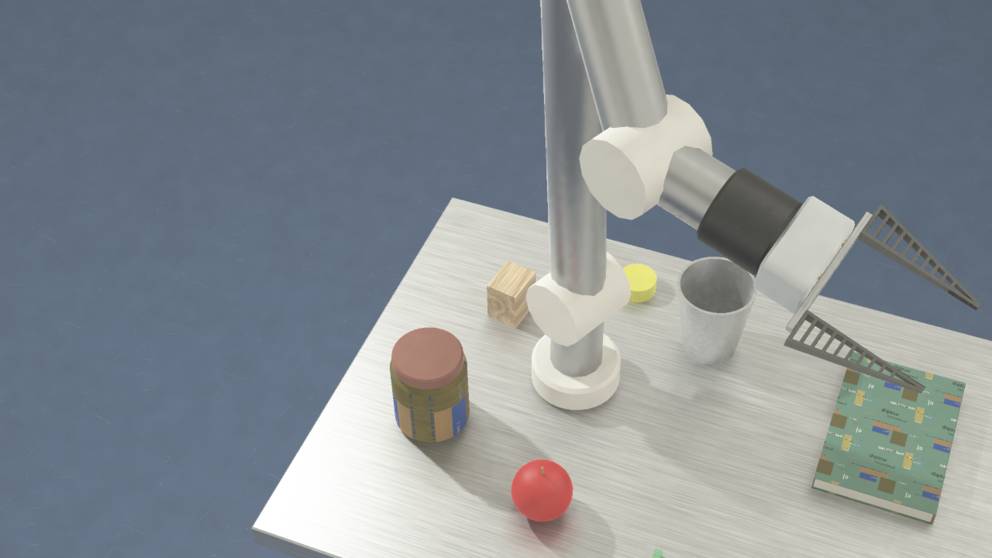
In camera coordinates, the jar at 429,384 has a depth of 1.40 meters.
The distance between the lens and the book at 890,441 is 1.44 meters.
Taking depth into account, the jar at 429,384 and the cap at 641,282 are 0.32 meters apart.
Measured from the camera, the farther of the cap at 641,282 and the spot at 693,251 is the spot at 693,251.
Looking through the camera, the cup at 715,295 is about 1.55 meters away.
A string stretched from the cup at 715,295 to the spot at 633,496 would measure 0.26 meters.
